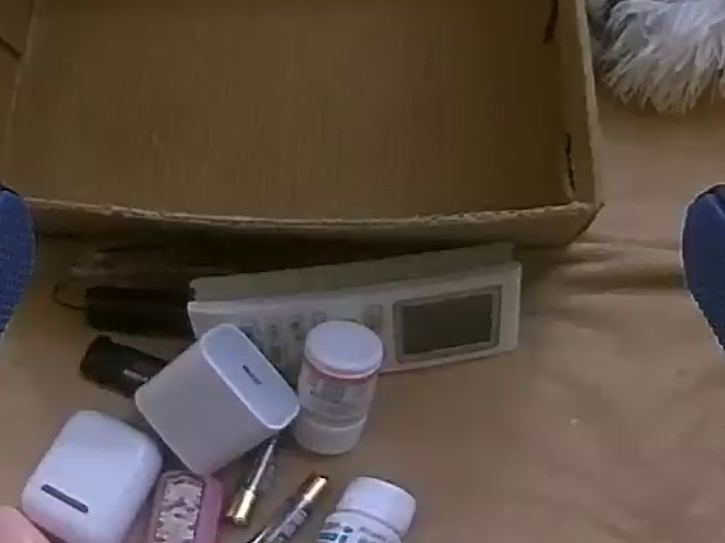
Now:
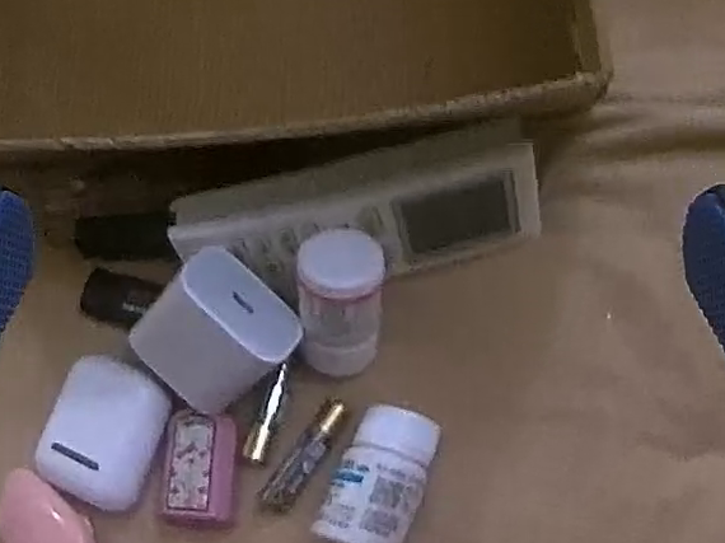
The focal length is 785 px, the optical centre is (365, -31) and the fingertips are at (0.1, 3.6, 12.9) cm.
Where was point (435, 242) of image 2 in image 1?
[423, 346]
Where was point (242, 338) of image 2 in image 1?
[249, 403]
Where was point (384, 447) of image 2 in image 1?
[367, 513]
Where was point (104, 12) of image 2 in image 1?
[133, 105]
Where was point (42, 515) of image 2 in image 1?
out of view
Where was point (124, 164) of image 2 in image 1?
[143, 244]
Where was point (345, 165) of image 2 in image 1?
[352, 267]
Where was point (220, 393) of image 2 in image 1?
[216, 454]
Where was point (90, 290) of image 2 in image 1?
[93, 355]
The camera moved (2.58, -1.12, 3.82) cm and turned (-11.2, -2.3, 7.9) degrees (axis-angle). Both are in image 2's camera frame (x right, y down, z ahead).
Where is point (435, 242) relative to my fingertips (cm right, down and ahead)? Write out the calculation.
In image 1: (423, 346)
Lens distortion: too large to triangulate
Estimated depth ≈ 25.0 cm
Right of the camera ≈ 2.3 cm
Down from the camera ≈ 9.1 cm
Offset = (right, down, depth) - fingertips = (2.3, 9.1, 25.0) - (0.1, 3.6, 12.9) = (2.2, 5.5, 12.1) cm
Between the fingers? no
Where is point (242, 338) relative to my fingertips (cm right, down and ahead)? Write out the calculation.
In image 1: (249, 403)
Lens distortion: too large to triangulate
Estimated depth ≈ 21.3 cm
Right of the camera ≈ -3.7 cm
Down from the camera ≈ 11.0 cm
Offset = (right, down, depth) - fingertips = (-3.7, 11.0, 21.3) - (0.1, 3.6, 12.9) = (-3.8, 7.4, 8.4) cm
Between the fingers? no
